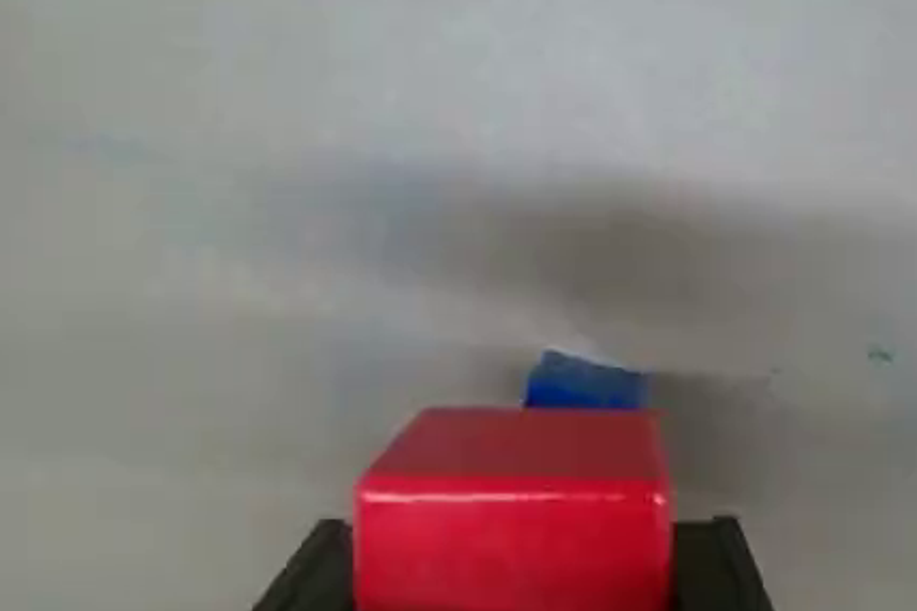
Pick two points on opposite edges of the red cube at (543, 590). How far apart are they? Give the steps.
Real span ≈ 4.5 cm
Edges: (355, 587), (667, 593)
Span in the image = √((667 − 355)² + (593 − 587)²) = 312 px
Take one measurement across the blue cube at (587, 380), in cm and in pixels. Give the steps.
Real span ≈ 3.4 cm
Edges: (529, 380), (644, 380)
Span in the image = 644 − 529 = 115 px
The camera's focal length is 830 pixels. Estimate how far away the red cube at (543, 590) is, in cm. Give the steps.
Distance = focal length × real span ÷ span in the image = 830 × 4.5 ÷ 312 = 12.0 cm
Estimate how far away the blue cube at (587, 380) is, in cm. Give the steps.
Distance = focal length × real span ÷ span in the image = 830 × 3.4 ÷ 115 = 24.5 cm
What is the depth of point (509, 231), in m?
0.242
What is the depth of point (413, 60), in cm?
23.6
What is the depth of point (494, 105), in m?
0.236
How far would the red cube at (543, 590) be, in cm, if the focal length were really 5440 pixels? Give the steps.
Distance = focal length × real span ÷ span in the image = 5440 × 4.5 ÷ 312 = 78.5 cm
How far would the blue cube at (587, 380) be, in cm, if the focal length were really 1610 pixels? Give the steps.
Distance = focal length × real span ÷ span in the image = 1610 × 3.4 ÷ 115 = 47.6 cm
